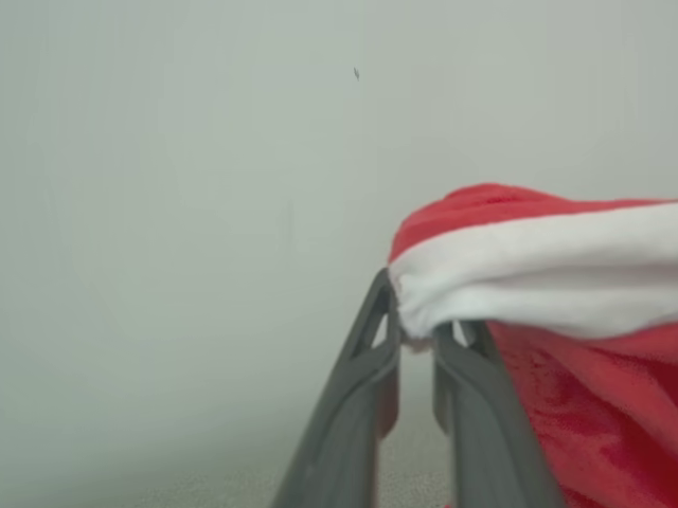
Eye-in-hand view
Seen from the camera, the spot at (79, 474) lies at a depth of twenty-one inches.
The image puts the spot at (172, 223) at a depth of eighteen inches.
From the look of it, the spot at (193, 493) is fifteen inches from the camera.
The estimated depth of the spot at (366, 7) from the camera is sixteen inches.
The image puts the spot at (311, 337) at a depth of twenty inches.
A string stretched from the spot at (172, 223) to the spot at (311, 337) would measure six inches.
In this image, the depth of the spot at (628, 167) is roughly nineteen inches.
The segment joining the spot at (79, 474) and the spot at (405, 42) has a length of twenty inches.
